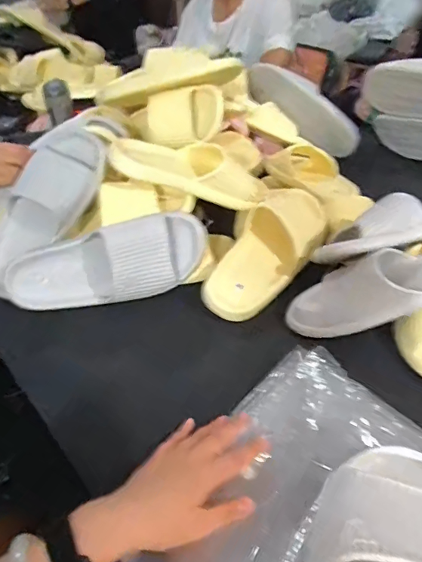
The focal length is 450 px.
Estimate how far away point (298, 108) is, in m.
0.902
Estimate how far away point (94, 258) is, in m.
0.587
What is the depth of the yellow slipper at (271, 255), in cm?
65.1
